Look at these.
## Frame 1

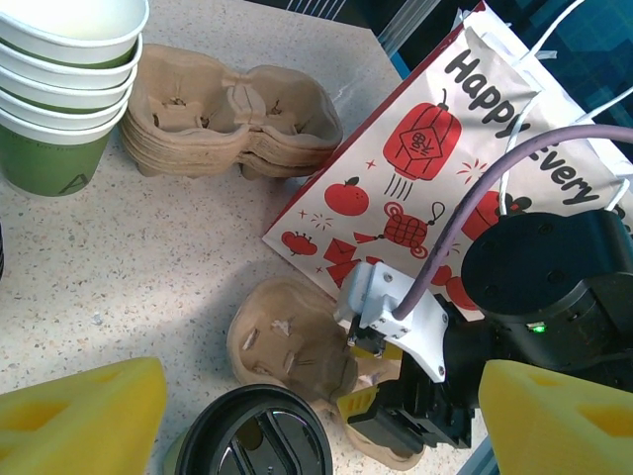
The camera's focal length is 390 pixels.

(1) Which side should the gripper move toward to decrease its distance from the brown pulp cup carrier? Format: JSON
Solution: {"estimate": "left"}
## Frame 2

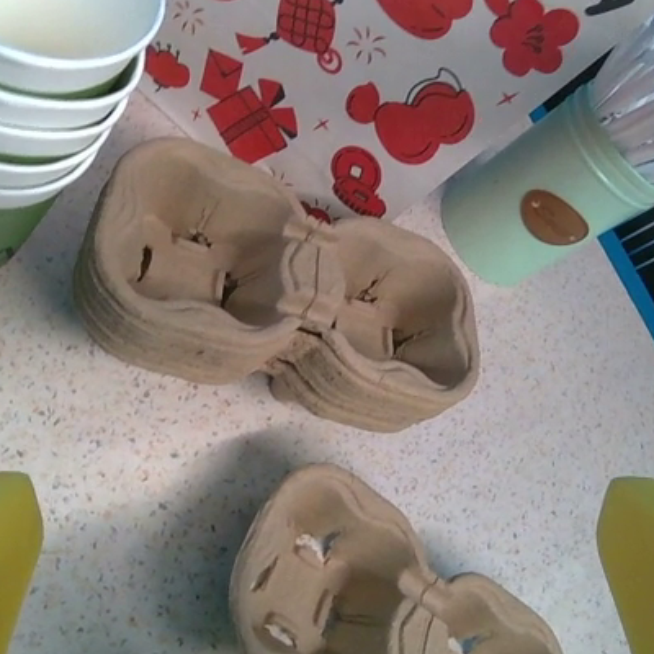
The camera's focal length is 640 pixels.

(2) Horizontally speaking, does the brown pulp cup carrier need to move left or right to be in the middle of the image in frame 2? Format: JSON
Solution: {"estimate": "right"}
